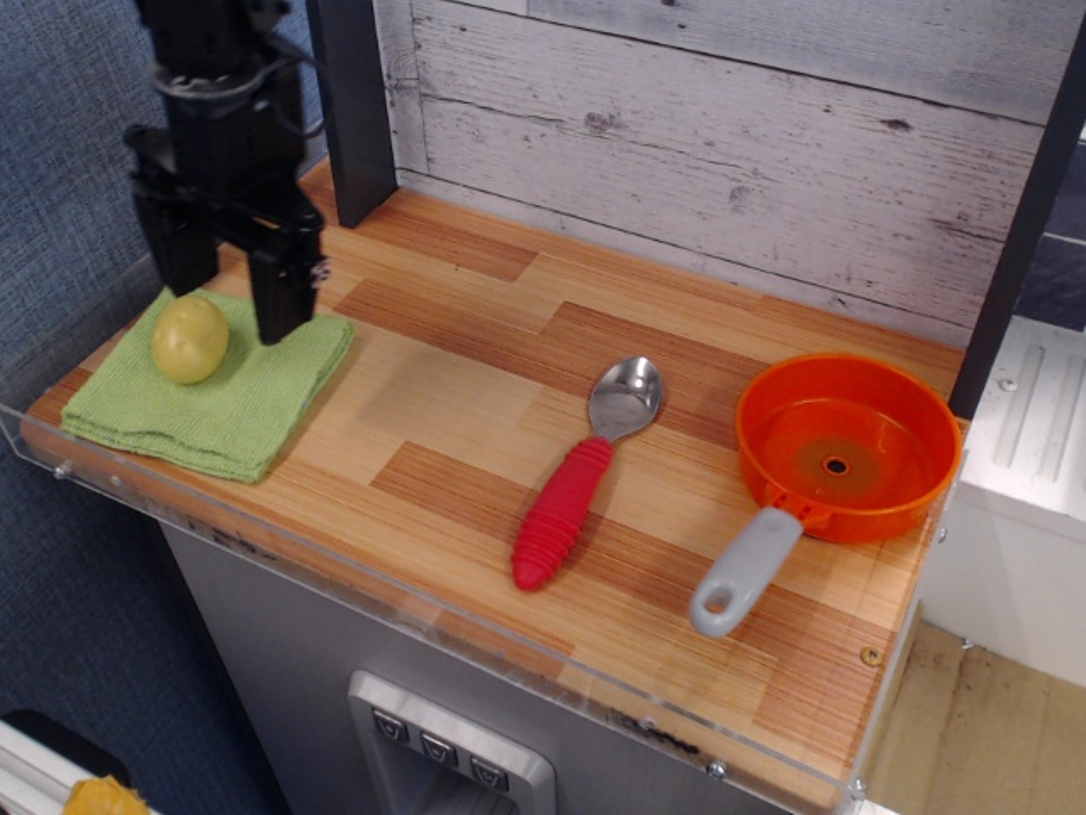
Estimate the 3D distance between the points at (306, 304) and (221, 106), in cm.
9.4
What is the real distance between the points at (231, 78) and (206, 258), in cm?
11.1
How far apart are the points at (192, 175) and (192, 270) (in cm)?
6.6
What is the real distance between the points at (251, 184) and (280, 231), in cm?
2.2
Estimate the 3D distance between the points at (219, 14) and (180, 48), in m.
0.021
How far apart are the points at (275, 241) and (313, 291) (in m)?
0.035
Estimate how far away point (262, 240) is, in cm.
40.3
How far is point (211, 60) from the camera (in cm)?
35.8
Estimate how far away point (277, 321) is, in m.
0.415
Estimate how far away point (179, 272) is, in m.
0.444
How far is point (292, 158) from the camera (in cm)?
41.2
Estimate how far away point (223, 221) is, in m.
0.411
